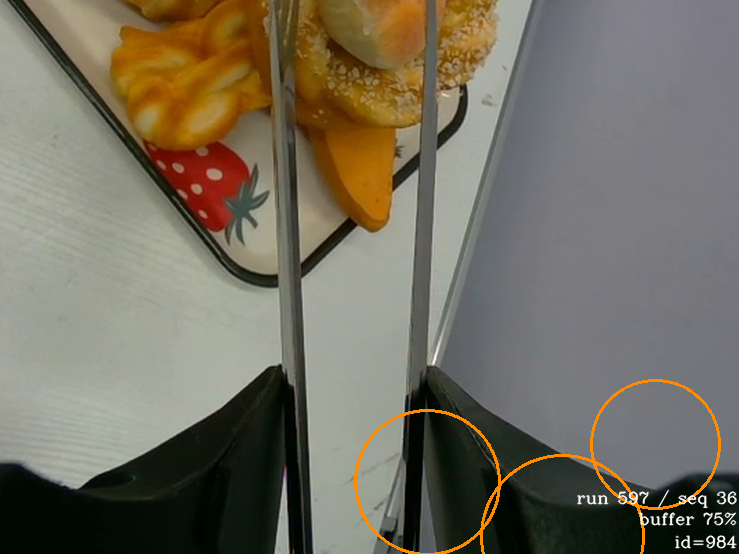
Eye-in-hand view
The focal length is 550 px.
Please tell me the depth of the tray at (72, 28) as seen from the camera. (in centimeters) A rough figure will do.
30
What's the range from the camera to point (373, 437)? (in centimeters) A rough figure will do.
42
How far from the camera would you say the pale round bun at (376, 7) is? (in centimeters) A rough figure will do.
21
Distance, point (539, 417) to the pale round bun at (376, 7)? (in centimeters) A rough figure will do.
31
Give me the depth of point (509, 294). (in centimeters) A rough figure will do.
47
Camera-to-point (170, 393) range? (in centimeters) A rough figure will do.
33
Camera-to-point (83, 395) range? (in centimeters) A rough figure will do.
30
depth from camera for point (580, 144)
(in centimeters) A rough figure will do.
48
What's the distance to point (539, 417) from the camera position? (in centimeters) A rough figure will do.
41
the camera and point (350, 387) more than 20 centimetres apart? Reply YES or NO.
YES
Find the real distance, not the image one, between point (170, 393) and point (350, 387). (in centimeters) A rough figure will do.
13
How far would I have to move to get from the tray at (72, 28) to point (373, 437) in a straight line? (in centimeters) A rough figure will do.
33
